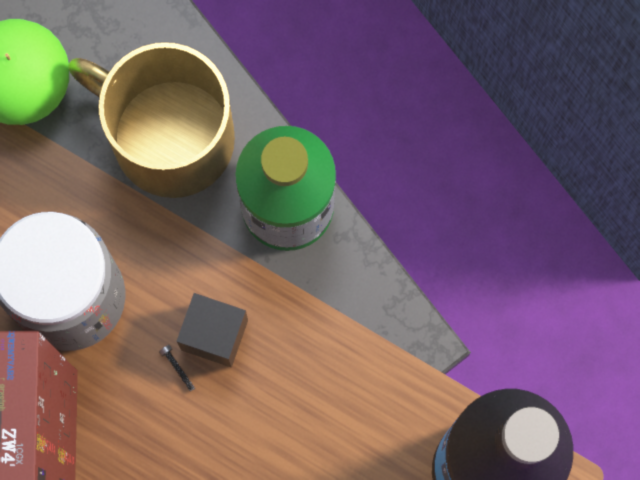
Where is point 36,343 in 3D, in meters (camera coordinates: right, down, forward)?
(-0.172, 0.063, 1.207)

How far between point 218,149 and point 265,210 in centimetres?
7.0

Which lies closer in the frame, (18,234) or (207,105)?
(18,234)

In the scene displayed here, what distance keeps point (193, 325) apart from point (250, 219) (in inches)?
3.25

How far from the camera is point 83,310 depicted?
129.6cm

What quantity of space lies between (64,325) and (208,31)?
0.888 ft

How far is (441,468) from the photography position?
1295 millimetres

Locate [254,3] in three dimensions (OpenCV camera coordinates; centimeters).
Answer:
(-7.7, -27.8, 234.5)

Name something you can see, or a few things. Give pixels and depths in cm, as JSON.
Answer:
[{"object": "bolt", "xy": [176, 366], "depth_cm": 140.4}, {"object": "mug", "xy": [164, 117], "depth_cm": 144.0}]

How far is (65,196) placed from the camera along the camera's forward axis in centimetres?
143.3

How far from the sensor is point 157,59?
4.535 feet

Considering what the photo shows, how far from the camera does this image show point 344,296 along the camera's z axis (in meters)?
1.420

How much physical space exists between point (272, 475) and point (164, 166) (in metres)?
0.233

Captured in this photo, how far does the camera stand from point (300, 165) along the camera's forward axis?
128.5 cm

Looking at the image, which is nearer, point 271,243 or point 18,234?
point 18,234

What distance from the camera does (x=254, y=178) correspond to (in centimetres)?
131.2

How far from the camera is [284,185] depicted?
50.91 inches

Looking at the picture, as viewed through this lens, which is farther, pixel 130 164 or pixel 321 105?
pixel 321 105
